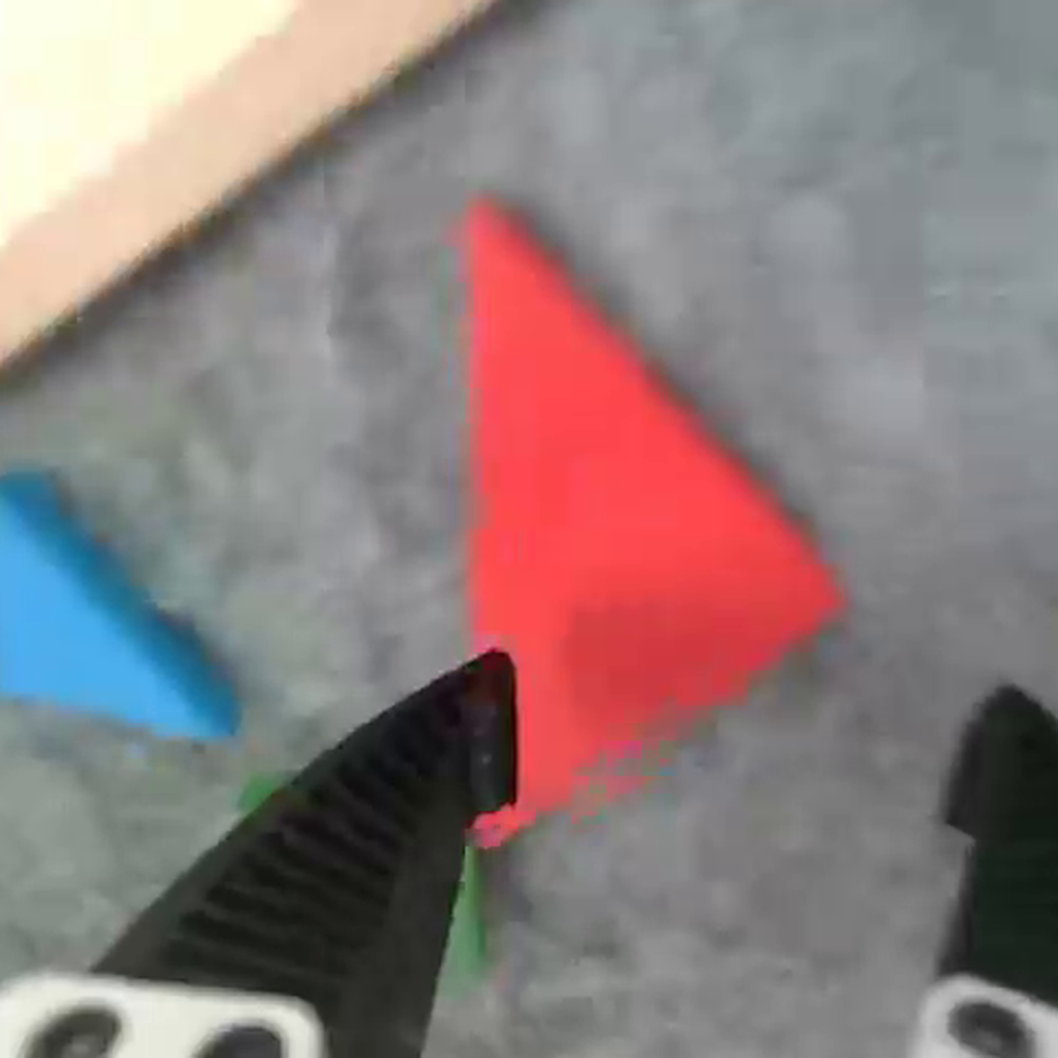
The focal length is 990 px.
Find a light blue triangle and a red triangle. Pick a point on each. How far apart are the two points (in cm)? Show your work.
Light blue triangle: at (78, 629), depth ≈ 13.8 cm
Red triangle: at (616, 554), depth ≈ 13.7 cm
Gap across the image ≈ 7.5 cm
Depth gap = 13.8 - 13.7 = 0.1 cm
Total distance = √(gap across the image² + depth gap²) = √(7.5² + 0.1²) = 7.5 cm
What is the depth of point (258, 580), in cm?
14.4
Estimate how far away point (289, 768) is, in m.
0.16
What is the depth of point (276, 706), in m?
0.15
